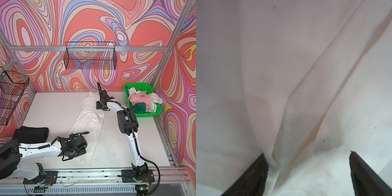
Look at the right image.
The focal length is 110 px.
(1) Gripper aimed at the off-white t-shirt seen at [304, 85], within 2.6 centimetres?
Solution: No
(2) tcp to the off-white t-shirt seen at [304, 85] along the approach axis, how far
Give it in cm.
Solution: 1.8
